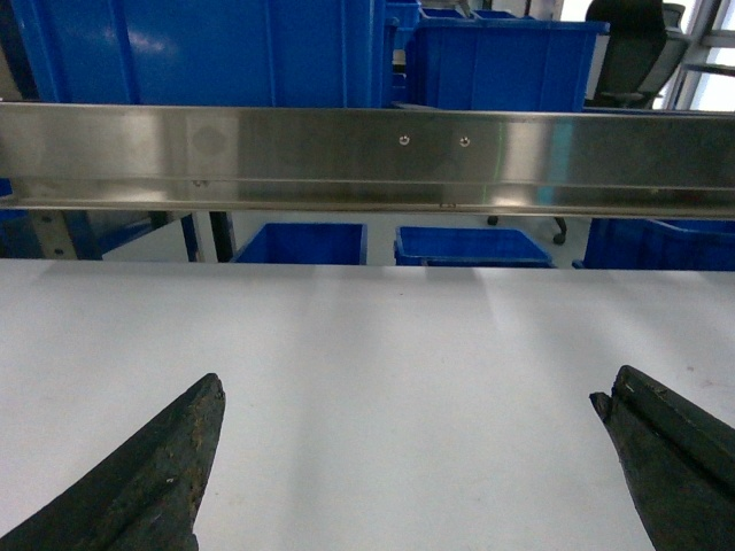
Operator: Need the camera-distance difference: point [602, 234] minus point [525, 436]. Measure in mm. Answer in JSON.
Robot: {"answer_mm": 734}
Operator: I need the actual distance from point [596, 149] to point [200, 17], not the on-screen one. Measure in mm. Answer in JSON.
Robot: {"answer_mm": 380}
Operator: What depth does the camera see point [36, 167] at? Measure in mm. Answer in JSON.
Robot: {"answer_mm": 447}
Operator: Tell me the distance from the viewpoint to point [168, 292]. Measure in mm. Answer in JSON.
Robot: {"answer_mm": 497}
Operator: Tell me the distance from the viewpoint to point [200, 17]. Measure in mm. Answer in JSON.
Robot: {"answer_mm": 400}
